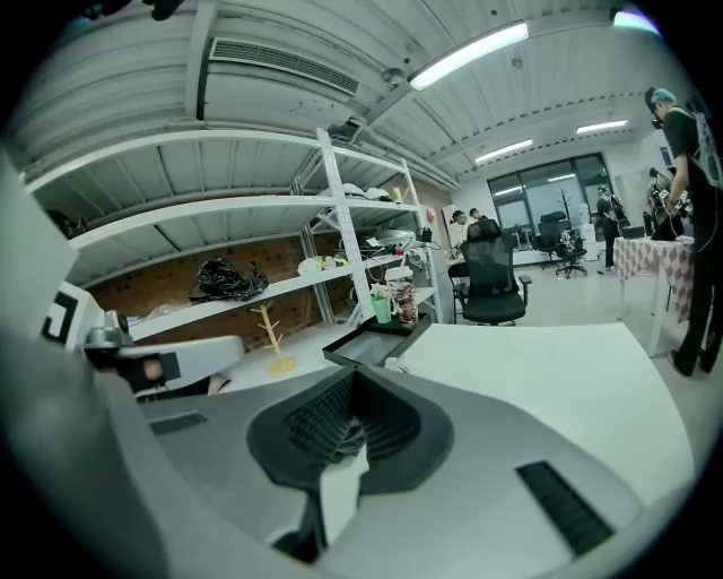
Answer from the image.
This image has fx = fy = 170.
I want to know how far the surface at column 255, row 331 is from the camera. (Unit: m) The depth is 1.207 m.
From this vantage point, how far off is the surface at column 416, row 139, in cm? That's 236.2 cm.
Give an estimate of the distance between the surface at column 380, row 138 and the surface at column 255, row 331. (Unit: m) ~2.550 m
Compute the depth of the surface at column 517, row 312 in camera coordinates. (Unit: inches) Approximately 39.4 in.
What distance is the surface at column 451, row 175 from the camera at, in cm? It's roughly 379.7 cm from the lens.
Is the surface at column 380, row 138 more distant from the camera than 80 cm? yes
